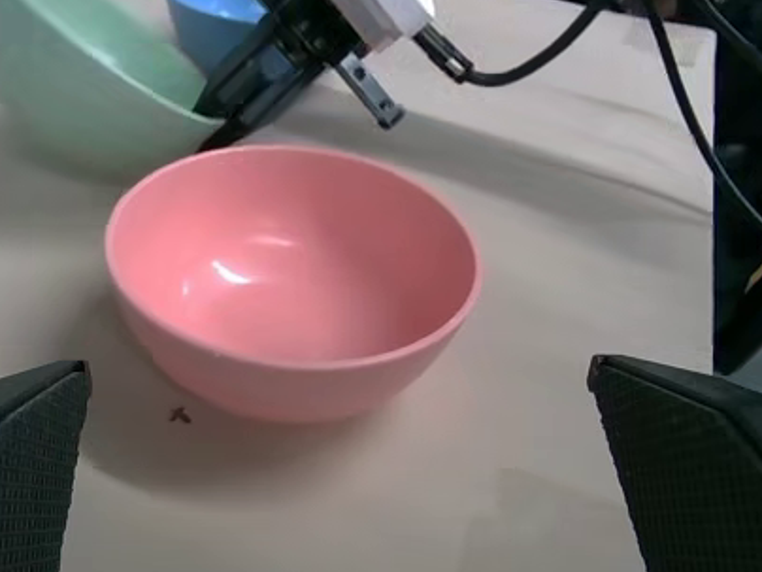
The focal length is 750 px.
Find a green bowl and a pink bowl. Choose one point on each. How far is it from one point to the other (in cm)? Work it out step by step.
Green bowl: pixel (82, 74), depth ≈ 29.5 cm
Pink bowl: pixel (293, 278), depth ≈ 31.8 cm
Gap across the image ≈ 11.6 cm
Depth gap = 31.8 - 29.5 = 2.3 cm
Distance = √(gap across the image² + depth gap²) = √(11.6² + 2.3²) = 11.8 cm
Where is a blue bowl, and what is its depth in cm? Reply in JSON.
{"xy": [229, 21], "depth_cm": 42.1}
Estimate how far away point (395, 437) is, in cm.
26.1
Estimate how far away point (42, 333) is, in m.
0.285
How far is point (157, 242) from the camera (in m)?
0.284
